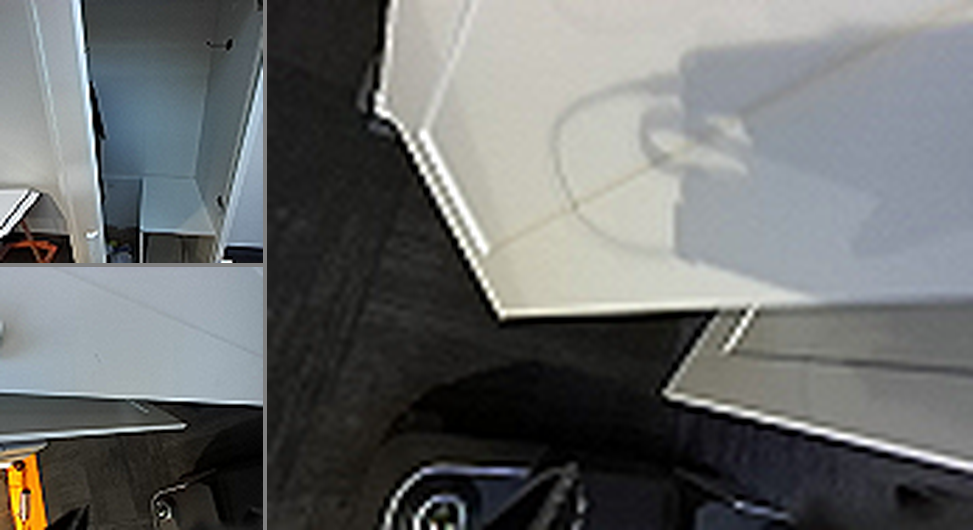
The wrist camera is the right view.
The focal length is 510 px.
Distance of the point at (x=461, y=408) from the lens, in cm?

88

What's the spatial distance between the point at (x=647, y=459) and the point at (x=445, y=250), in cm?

57

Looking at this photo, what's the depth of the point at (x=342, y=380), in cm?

80

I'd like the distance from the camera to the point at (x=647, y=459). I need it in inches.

40

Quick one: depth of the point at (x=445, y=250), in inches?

35

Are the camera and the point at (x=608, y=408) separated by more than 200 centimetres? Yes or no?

no

